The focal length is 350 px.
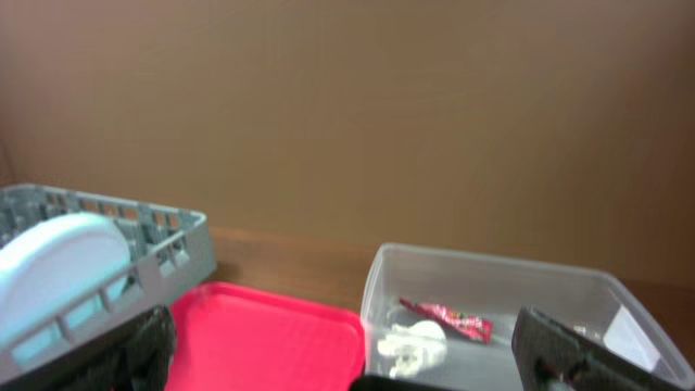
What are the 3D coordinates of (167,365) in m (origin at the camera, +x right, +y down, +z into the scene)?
(-0.047, 0.045, 0.092)

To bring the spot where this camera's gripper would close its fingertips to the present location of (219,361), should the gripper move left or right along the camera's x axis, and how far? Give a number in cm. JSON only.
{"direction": "left", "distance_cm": 15.8}

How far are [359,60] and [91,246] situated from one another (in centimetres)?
47.1

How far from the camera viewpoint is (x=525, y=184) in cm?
60.6

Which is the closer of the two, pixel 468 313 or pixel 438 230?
pixel 468 313

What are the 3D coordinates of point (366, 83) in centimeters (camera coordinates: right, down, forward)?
(3.8, -19.2, 60.6)

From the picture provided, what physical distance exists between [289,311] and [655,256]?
24.66 inches

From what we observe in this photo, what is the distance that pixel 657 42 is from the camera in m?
0.49

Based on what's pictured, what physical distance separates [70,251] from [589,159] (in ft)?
2.42

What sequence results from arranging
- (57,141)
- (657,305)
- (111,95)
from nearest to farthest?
(657,305)
(111,95)
(57,141)

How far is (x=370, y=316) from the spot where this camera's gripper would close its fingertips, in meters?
0.33

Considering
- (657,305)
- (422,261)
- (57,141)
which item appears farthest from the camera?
(57,141)

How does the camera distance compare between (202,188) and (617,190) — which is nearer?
(617,190)

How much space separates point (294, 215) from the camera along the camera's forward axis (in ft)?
2.44

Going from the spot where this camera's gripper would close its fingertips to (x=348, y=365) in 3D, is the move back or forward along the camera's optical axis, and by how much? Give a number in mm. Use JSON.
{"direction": "forward", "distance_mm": 349}

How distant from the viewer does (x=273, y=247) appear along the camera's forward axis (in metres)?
0.72

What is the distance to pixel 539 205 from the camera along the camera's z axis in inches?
24.22

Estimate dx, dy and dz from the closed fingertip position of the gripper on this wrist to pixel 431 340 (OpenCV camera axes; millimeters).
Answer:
(89, 113, 260)

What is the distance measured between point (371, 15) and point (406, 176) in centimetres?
27.8

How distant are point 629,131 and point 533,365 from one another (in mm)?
619

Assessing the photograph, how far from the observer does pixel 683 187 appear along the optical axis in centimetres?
55.2

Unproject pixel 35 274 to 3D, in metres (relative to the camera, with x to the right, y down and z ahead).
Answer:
(-0.320, 0.083, 0.361)

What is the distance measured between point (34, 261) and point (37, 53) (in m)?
0.63

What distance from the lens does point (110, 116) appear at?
0.76m

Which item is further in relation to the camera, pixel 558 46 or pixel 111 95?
pixel 111 95

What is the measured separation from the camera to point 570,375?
0.236 ft

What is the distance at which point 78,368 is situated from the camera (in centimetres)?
6.2
